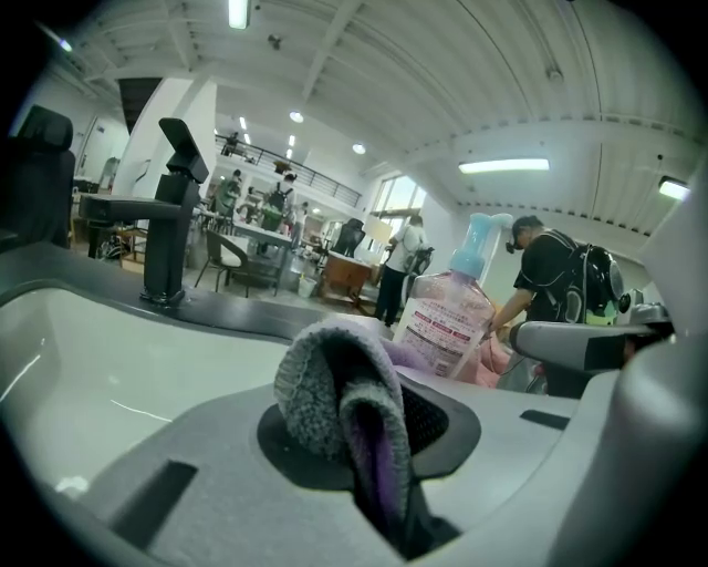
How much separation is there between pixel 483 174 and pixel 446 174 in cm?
73.7

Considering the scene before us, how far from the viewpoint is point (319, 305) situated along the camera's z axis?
2.34m

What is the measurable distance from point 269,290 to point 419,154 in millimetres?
3130

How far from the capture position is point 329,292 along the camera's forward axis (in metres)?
2.53

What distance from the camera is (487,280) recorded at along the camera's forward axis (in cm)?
309.5

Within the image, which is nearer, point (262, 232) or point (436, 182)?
point (262, 232)

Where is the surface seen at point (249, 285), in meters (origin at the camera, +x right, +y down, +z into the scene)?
(-1.489, 0.027, 2.015)

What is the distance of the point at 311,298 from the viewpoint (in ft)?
8.10

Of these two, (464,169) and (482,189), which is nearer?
(464,169)

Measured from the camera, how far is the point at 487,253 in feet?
10.26

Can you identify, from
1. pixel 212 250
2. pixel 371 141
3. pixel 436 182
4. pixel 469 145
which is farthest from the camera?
pixel 436 182

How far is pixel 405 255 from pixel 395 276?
0.29 m

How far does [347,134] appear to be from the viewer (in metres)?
2.10

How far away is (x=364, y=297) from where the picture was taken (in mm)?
2939

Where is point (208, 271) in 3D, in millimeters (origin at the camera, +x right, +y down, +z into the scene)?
(-2064, -154, 1822)

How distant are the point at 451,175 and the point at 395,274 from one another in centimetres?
240.6

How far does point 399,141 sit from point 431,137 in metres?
0.58

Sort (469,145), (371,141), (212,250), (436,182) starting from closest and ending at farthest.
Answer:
(212,250)
(469,145)
(371,141)
(436,182)

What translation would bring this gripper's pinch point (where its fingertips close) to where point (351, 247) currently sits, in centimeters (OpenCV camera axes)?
(-16.9, -68.3, 279.9)

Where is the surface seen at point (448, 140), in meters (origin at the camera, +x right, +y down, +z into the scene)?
(1.258, -2.047, 1.796)

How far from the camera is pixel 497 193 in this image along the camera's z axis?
2.44 metres

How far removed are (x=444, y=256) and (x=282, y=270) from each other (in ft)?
11.77

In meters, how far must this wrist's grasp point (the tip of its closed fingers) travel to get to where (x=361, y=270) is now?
2.45

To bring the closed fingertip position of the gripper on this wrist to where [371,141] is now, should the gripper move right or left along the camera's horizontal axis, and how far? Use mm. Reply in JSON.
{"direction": "right", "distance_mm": 165}

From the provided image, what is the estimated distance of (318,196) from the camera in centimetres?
542.6
